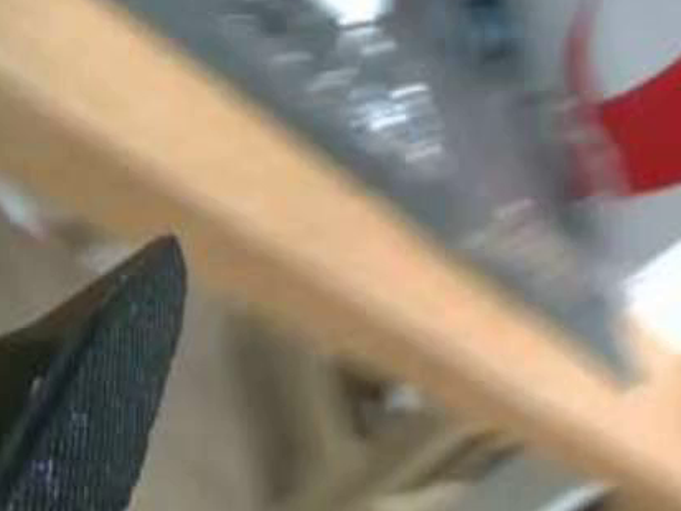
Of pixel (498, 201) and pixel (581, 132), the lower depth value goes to pixel (498, 201).
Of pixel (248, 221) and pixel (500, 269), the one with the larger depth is pixel (500, 269).
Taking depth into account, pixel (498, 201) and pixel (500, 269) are 3.5 centimetres apart.
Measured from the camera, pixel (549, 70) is 48.3 centimetres away.
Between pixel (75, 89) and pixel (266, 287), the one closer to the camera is pixel (75, 89).
